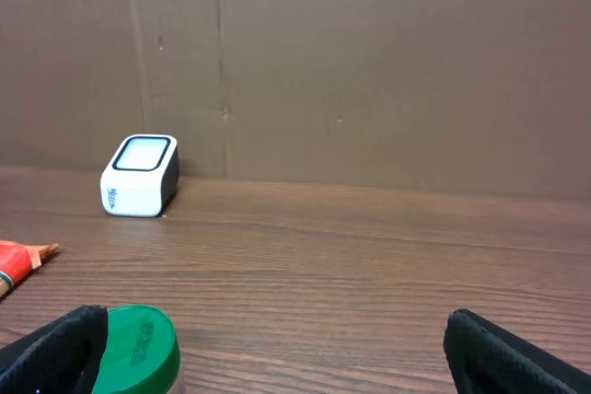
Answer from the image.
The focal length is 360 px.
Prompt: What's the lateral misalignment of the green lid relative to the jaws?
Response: 7.7 cm left.

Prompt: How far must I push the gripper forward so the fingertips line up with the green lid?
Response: 7.0 cm.

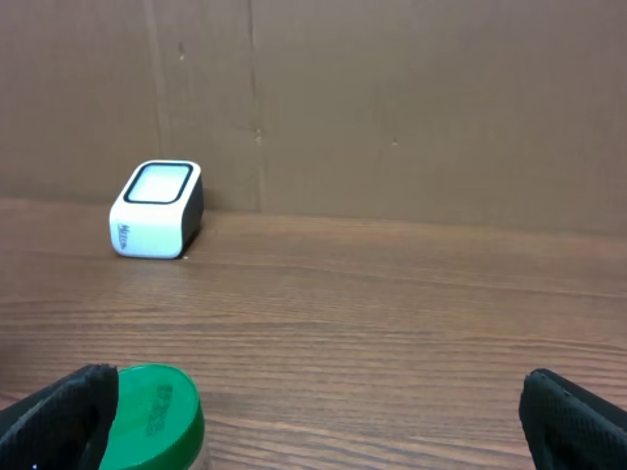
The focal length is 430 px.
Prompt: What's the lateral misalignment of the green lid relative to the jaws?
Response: 6.8 cm left.

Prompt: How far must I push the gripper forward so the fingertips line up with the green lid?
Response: 5.3 cm.

